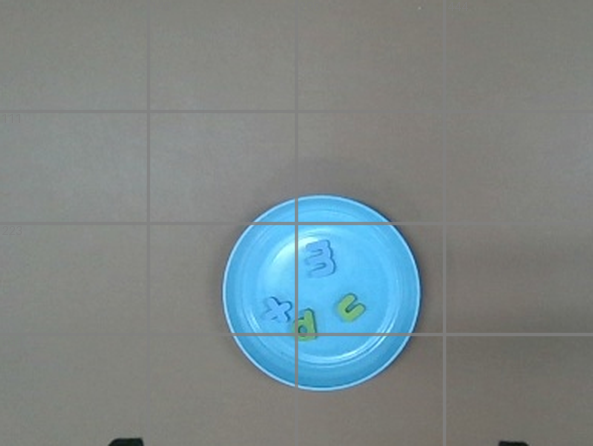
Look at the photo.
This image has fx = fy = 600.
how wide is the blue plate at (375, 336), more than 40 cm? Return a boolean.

False

